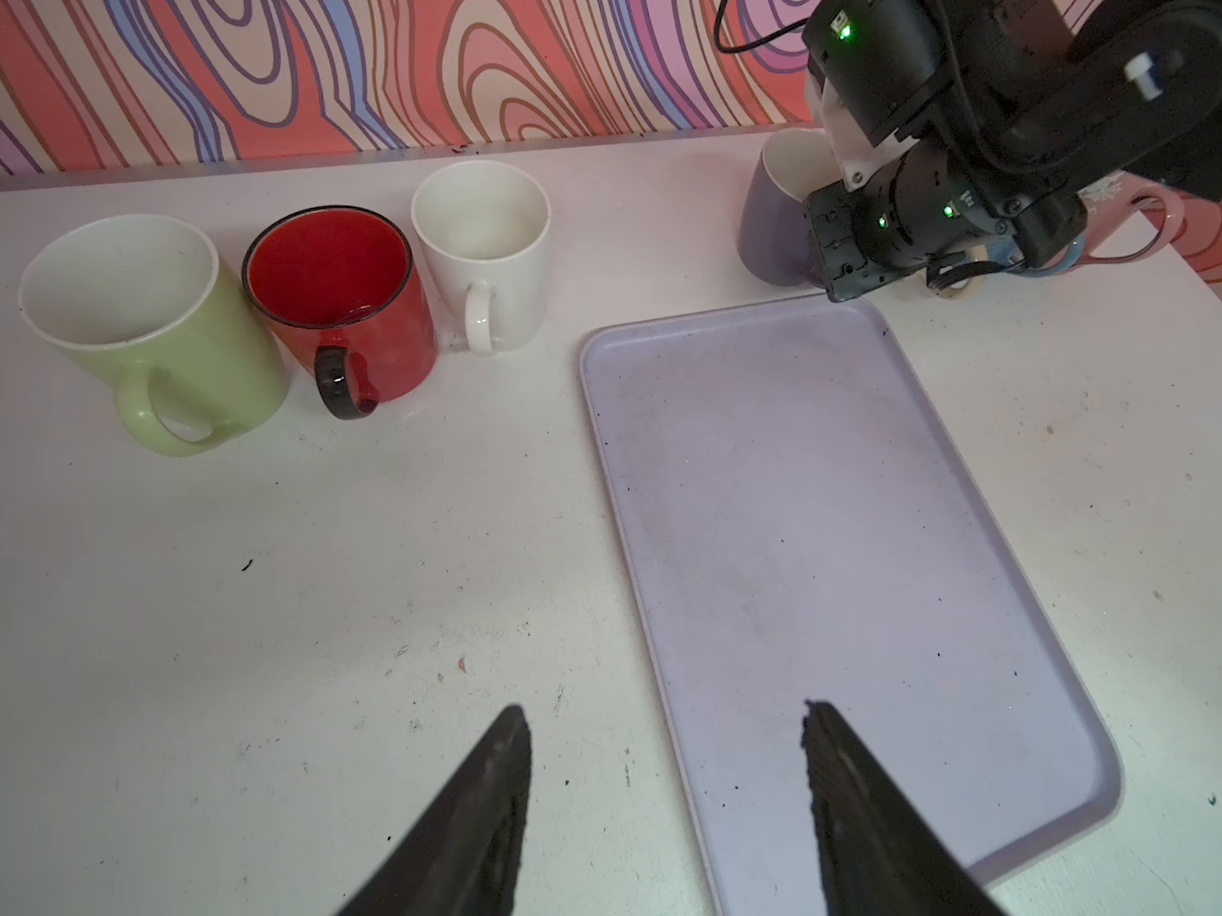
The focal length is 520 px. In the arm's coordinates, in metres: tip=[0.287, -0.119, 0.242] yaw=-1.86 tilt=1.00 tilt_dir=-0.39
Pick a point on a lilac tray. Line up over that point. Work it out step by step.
Lilac tray: pixel (827, 576)
Spot straight below the gripper: (597, 757)
Gap right in the image ~ 0.150 m
Gap up in the image ~ 0.099 m
Image right, in the arm's axes = (cos(yaw), sin(yaw)) = (cos(-1.86), sin(-1.86)) = (-0.285, -0.958)
Image up, in the arm's axes = (-sin(yaw), cos(yaw)) = (0.958, -0.285)
Move = gap right * image right + gap up * image up = 0.150 * (-0.285, -0.958) + 0.099 * (0.958, -0.285) = (0.052, -0.172) m
Goal = tip + move = (0.287, -0.119) + (0.052, -0.172) = (0.339, -0.291) m
Distance to move = sqrt(0.052**2 + (-0.172)**2) = 0.180 m
Lined up before the move (within 0.02 m)? 0.180 >= 0.02, so no
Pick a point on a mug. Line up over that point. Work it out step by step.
Mug: pixel (130, 297)
Spot straight below the gripper: (597, 757)
Gap right in the image ~ -0.278 m
Gap up in the image ~ 0.212 m
Image right, in the arm's axes = (cos(yaw), sin(yaw)) = (cos(-1.86), sin(-1.86)) = (-0.285, -0.958)
Image up, in the arm's axes = (-sin(yaw), cos(yaw)) = (0.958, -0.285)
Move = gap right * image right + gap up * image up = -0.278 * (-0.285, -0.958) + 0.212 * (0.958, -0.285) = (0.282, 0.206) m
Goal = tip + move = (0.287, -0.119) + (0.282, 0.206) = (0.569, 0.087) m
Distance to move = sqrt(0.282**2 + 0.206**2) = 0.349 m
Lined up before the move (within 0.02 m)? 0.349 >= 0.02, so no
